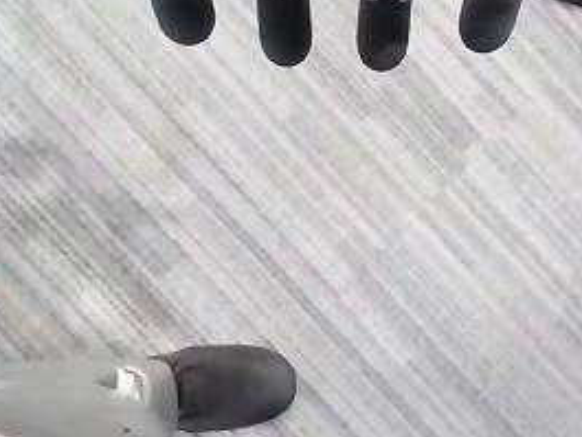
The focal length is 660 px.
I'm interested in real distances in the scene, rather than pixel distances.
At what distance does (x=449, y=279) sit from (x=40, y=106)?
15.39 inches

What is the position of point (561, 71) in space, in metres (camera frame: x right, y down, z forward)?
(0.297, -0.162, 0.704)

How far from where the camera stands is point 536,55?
0.702 metres

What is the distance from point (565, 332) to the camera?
2.070 ft

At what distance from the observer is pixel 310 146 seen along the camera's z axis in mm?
624

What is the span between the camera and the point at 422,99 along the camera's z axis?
660mm

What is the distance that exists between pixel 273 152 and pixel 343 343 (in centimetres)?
18.4

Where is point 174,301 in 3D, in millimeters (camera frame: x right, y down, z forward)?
(-95, 69, 568)

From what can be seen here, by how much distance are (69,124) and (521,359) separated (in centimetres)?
45.9

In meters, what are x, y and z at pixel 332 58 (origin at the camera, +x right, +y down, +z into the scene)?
(0.042, -0.157, 0.650)

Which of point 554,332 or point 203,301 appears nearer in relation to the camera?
point 203,301

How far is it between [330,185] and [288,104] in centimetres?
8.7

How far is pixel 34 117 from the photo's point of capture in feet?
1.904

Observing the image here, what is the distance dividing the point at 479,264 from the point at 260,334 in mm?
222

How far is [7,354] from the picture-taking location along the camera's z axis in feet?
1.759

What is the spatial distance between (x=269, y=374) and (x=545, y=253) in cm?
30.5

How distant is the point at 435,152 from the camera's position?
648mm

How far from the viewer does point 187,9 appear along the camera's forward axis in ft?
0.553

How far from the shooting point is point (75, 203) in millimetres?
571
